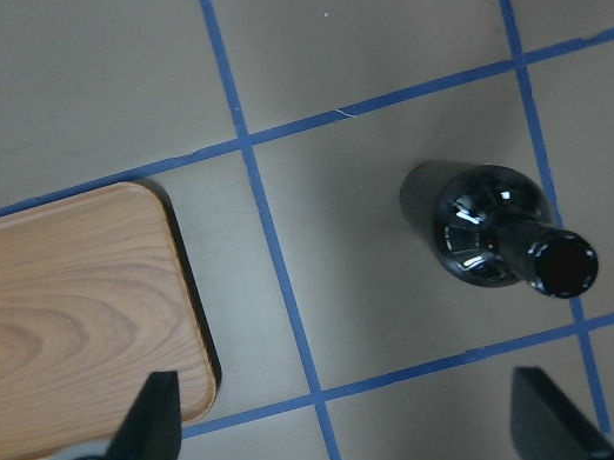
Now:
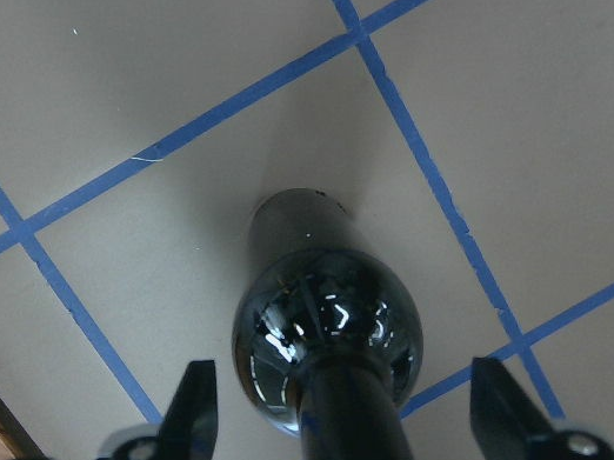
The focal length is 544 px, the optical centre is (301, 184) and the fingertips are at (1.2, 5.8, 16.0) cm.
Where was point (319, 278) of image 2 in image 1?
[495, 180]
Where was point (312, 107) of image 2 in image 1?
[472, 106]
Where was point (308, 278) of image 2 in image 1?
[486, 180]
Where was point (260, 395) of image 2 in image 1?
[449, 247]
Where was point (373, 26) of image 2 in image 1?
[531, 59]
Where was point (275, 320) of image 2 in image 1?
[465, 203]
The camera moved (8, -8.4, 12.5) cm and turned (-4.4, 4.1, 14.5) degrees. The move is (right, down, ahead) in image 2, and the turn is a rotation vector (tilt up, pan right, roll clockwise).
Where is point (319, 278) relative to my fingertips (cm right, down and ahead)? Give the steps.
Match in image 1: (495, 180)
Lens distortion: small
Without the rotation = (495, 180) rotated by (4.4, -4.1, -14.5) degrees = (441, 96)
Parallax in y = 96 - 278 = -182 px
Pixels from centre = 96 - 184 = -88 px
Depth = (focal length · move down - pixels from centre · move ahead) / parallax = (544 · (-8.4) - (-88) · 12.5) / (-182) = (-4569.6 - (-1100)) / (-182) = -3469.6 / (-182) = 19.1 cm
Right of the camera = (x - centre x) · depth / focal length = (319 - 301) · 19.1 / 544 = 0.6 cm
Down from the camera = (y - centre y) · depth / focal length = (278 - 184) · 19.1 / 544 = 3.3 cm
Offset = (right, down, depth) - fingertips = (0.6, 3.3, 19.1) - (1.2, 5.8, 16.0) = (-0.6, -2.5, 3.1) cm
If I closed now, would that point be between the fingertips? no
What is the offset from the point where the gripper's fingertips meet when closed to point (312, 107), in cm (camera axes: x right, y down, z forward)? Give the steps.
Match in image 1: (472, 106)
Lens distortion: small
Without the rotation = (472, 106) rotated by (4.4, -4.1, -14.5) degrees = (403, 29)
Parallax in x = 403 - 312 = 91 px
Pixels from centre = 403 - 301 = 102 px
Depth = (focal length · move right - pixels from centre · move ahead) / parallax = (544 · 8 - 102 · 12.5) / 91 = (4352 - 1275) / 91 = 3077 / 91 = 33.8 cm
Right of the camera = (x - centre x) · depth / focal length = (312 - 301) · 33.8 / 544 = 0.7 cm
Down from the camera = (y - centre y) · depth / focal length = (107 - 184) · 33.8 / 544 = -4.8 cm
Offset = (right, down, depth) - fingertips = (0.7, -4.8, 33.8) - (1.2, 5.8, 16.0) = (-0.5, -10.6, 17.8) cm
If I closed now, would that point be between the fingertips? no
